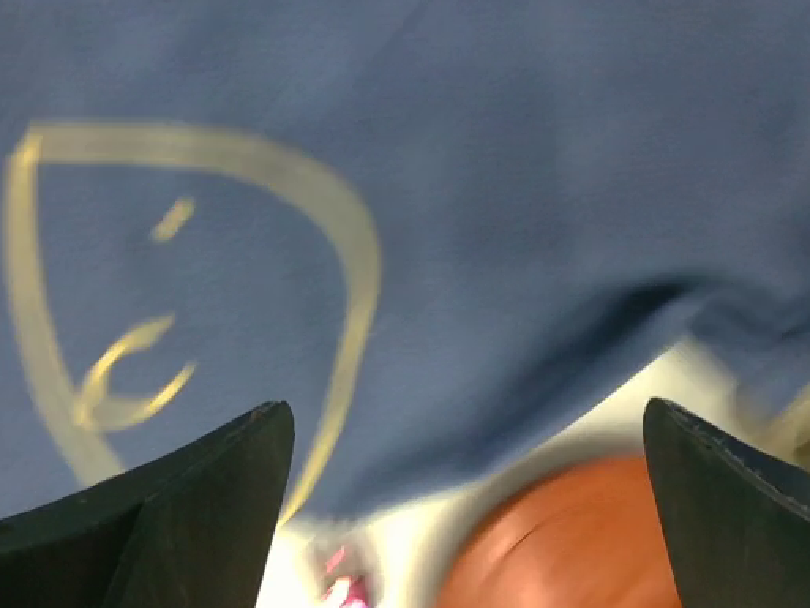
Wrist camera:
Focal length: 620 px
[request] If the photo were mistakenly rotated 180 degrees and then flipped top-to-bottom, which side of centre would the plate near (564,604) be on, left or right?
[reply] left
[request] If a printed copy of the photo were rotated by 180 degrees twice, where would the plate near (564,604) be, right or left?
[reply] right
